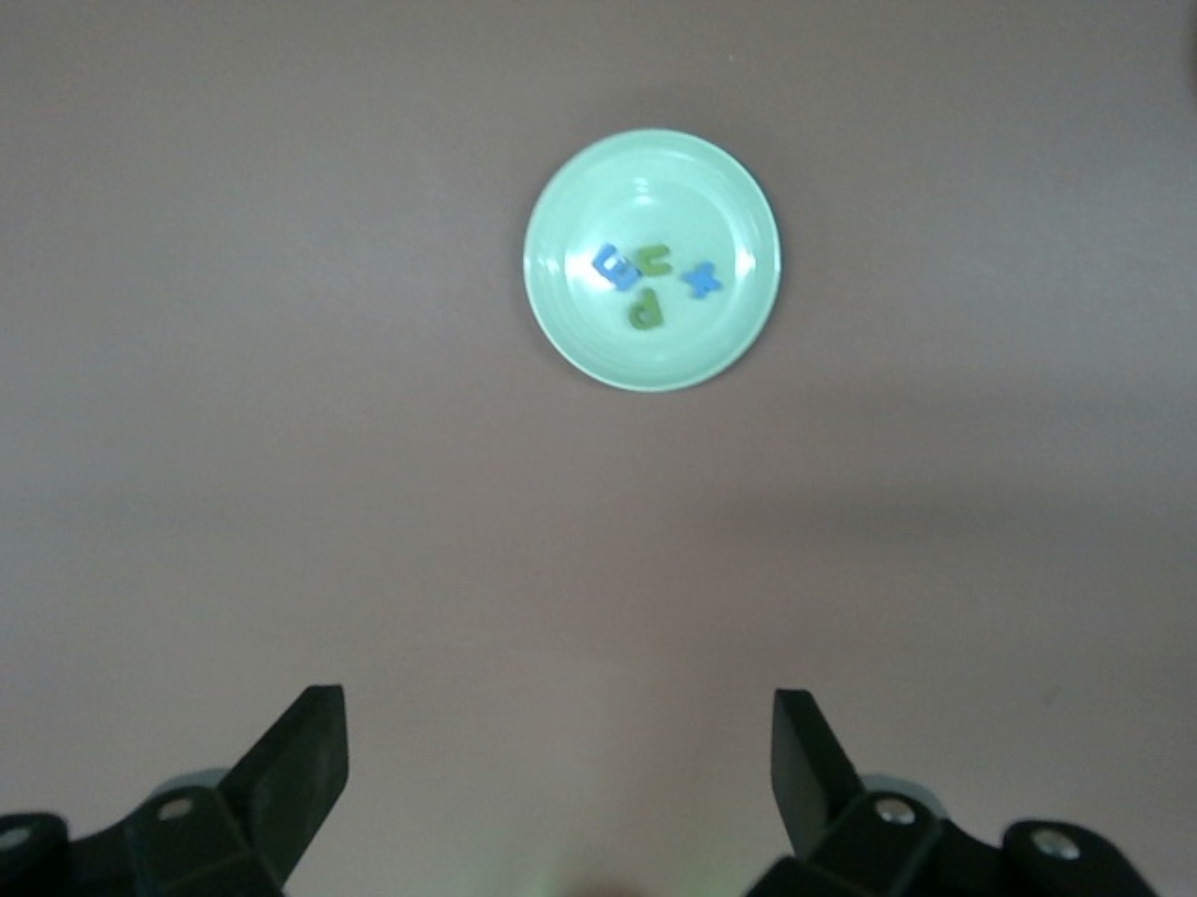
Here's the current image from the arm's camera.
Input: distance from camera to the green plate at column 562, row 339? Answer in mm. Just the number.
Output: 590
Input: I'm curious how wide the green plate at column 562, row 339 is. Answer in mm. Just the number.
Output: 203
